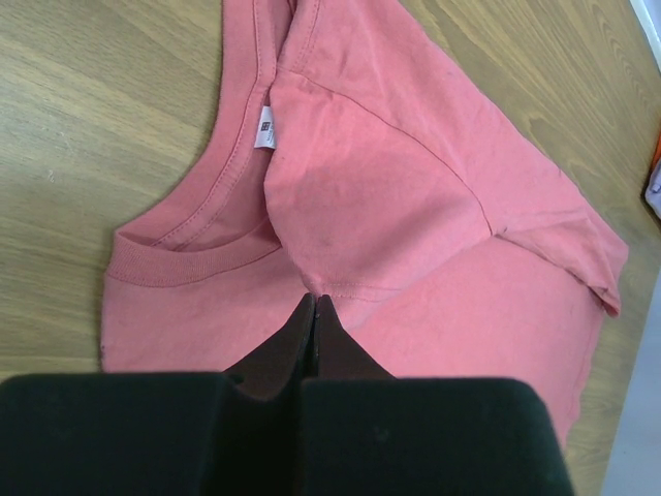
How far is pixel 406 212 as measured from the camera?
299 millimetres

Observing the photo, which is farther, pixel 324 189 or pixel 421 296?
pixel 421 296

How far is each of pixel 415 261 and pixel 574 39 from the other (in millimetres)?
348

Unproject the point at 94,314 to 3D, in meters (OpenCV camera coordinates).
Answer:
(-0.117, 0.030, 0.197)

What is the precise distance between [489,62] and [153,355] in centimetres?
35.4

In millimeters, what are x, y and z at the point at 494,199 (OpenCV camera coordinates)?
(143, -48, 359)

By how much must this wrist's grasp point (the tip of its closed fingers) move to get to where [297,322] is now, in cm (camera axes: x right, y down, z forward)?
(-0.4, 0.3, -3.6)

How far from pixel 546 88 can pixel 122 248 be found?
431mm

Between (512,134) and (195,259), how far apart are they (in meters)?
0.292

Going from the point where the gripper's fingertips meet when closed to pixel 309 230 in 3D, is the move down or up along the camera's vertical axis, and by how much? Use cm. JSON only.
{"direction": "up", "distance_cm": 3.1}

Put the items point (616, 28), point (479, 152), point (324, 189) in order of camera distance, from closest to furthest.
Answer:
point (324, 189), point (479, 152), point (616, 28)

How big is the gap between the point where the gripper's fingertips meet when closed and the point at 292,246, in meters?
0.106

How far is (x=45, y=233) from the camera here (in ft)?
0.593

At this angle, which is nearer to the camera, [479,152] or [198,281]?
[198,281]

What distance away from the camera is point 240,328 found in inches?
9.68

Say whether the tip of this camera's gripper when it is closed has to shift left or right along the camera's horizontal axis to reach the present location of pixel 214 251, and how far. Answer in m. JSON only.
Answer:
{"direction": "left", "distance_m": 0.061}

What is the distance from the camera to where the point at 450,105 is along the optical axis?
306mm

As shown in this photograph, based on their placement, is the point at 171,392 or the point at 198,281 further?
the point at 198,281

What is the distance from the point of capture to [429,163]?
309 millimetres

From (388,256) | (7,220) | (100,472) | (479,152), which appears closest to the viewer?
(100,472)

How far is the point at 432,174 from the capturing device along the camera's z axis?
312 millimetres

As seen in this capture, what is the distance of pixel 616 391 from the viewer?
68.9 cm

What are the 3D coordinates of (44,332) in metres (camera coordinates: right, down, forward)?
(-0.134, 0.036, 0.186)

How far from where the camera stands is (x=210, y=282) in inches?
9.06

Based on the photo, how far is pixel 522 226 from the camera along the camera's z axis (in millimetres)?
398

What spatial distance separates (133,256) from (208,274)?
41 millimetres

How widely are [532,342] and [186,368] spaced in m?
0.406
